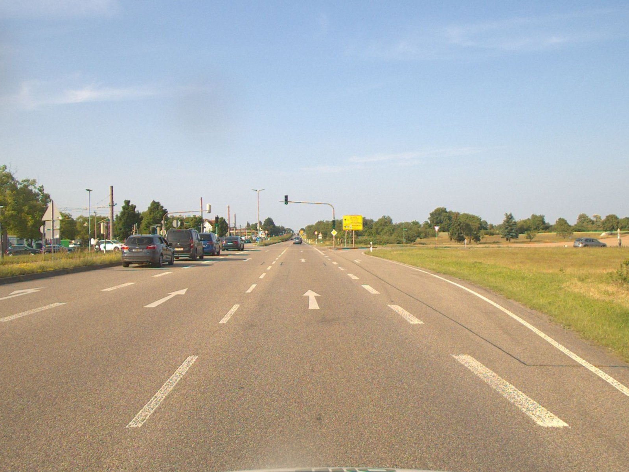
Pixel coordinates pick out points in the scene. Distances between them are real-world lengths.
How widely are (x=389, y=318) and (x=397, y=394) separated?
5.68 meters

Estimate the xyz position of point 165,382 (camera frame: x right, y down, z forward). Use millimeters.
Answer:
(-1531, 1429, 6513)

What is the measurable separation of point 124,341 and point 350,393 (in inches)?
164

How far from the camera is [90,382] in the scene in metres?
6.53

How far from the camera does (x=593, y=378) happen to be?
22.7ft

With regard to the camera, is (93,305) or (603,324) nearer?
(603,324)

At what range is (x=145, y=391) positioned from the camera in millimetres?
6118

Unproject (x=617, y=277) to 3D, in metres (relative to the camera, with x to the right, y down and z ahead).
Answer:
(9.48, 1.25, 19.95)

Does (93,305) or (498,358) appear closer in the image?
(498,358)

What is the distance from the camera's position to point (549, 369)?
7403 millimetres

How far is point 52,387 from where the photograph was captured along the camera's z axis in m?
6.20

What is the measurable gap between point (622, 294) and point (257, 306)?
9519mm

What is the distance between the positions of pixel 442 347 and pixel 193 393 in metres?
3.92

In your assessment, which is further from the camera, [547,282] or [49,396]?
[547,282]

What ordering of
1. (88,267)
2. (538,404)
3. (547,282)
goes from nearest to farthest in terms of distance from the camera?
(538,404) → (547,282) → (88,267)

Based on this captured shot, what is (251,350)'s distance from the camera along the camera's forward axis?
27.8 ft

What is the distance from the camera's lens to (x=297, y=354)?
26.8 ft

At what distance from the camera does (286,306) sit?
44.4ft

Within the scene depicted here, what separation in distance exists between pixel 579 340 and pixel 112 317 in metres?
7.80

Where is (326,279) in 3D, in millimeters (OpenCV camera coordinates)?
(415, 1444, 22361)

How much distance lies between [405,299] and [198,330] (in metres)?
6.45

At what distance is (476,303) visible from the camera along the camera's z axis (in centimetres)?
1445

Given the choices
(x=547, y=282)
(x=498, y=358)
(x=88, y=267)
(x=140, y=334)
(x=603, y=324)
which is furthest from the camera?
(x=88, y=267)
